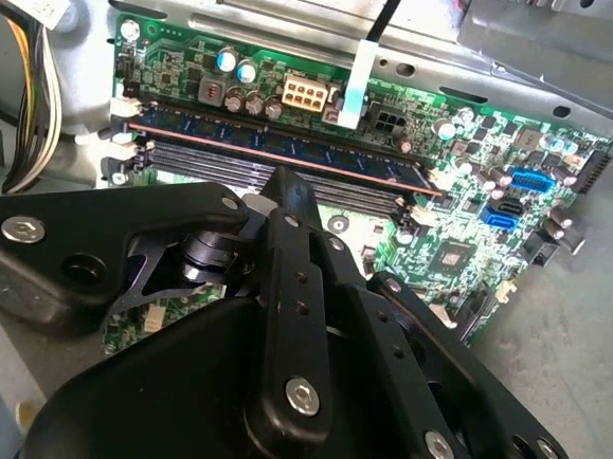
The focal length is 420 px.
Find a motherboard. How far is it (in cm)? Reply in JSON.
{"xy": [409, 200], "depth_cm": 21.3}
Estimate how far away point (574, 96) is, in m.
0.12
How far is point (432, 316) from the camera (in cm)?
10.8
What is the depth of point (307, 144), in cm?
19.1
